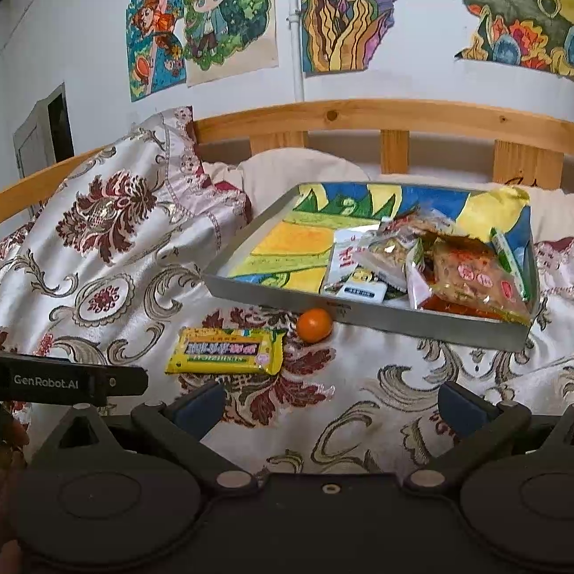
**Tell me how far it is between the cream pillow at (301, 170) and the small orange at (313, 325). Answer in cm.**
35.2 cm.

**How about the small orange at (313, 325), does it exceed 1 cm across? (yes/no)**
Yes.

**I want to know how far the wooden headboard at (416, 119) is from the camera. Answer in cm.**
45.3 cm.

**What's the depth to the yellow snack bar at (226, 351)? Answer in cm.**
28.0 cm.

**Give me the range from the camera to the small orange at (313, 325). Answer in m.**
0.291 m.

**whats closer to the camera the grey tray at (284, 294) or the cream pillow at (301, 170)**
The grey tray.

